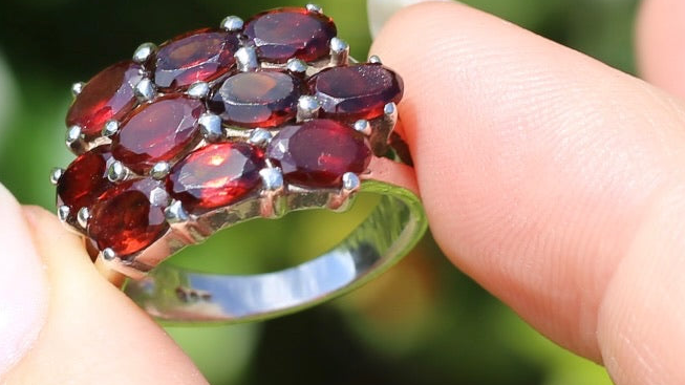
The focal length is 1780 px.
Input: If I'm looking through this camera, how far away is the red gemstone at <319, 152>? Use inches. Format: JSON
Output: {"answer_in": 4.0}
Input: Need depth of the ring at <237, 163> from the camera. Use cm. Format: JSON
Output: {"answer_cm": 10.0}
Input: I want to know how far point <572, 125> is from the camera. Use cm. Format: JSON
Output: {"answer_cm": 10.2}
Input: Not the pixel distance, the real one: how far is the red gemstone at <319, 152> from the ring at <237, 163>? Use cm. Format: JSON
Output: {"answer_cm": 0.5}
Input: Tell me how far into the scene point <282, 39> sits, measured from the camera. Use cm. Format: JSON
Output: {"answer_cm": 10.7}
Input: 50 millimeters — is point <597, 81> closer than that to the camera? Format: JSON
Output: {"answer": false}
